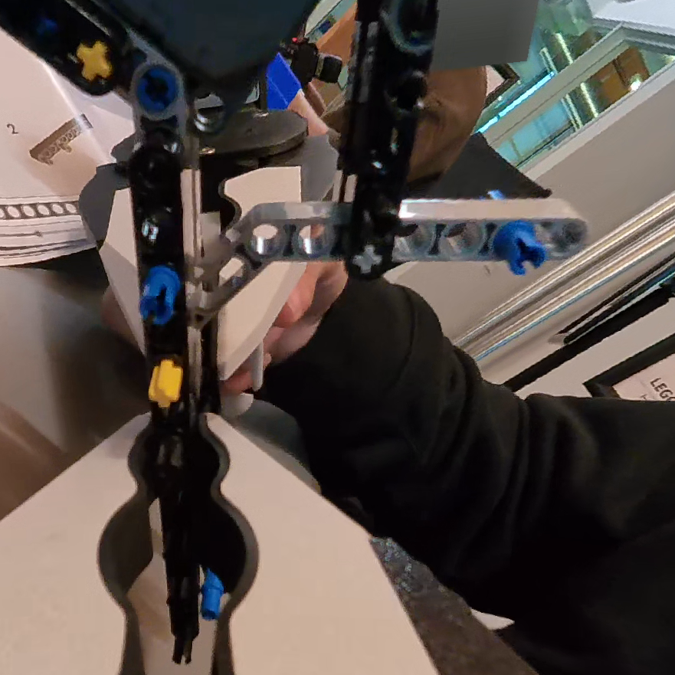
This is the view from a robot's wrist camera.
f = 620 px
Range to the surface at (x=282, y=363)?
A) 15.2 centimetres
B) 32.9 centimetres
B)
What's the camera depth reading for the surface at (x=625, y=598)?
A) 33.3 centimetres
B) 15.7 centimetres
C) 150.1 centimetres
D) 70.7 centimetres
A)
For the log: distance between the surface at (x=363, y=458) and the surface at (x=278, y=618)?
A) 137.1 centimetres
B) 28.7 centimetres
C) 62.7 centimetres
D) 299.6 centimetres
B)
